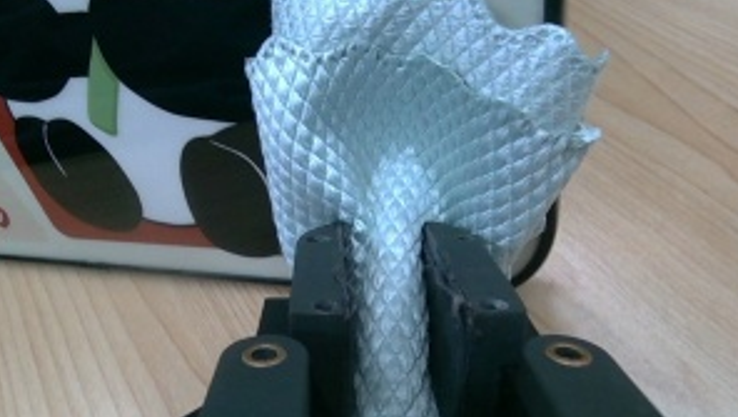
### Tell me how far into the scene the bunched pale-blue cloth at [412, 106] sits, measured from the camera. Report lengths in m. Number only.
0.096

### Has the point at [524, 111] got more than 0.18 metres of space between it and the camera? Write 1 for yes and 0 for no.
0

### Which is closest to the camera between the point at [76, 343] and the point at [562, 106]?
point at [562, 106]

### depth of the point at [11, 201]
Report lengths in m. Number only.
0.176

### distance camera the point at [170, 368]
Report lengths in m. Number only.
0.163

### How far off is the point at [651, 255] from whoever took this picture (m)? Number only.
0.142

